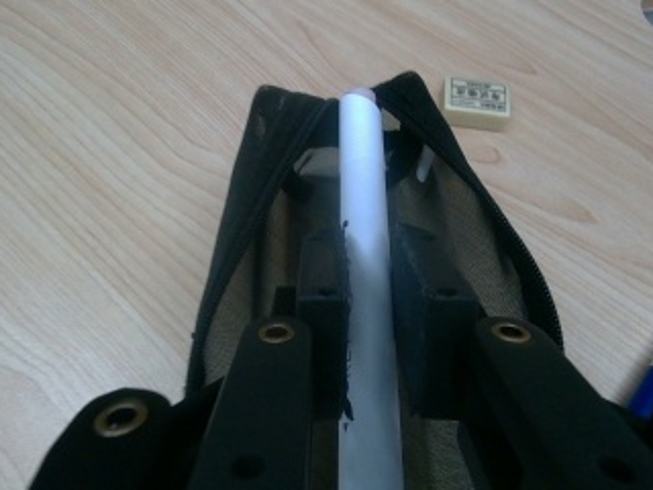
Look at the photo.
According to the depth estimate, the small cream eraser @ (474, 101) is 22 cm from the camera.
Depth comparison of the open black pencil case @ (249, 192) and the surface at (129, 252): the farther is the surface at (129, 252).
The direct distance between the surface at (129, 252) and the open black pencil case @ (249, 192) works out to 10 cm.
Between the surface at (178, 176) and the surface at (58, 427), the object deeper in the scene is the surface at (178, 176).
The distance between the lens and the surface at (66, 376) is 17 cm.
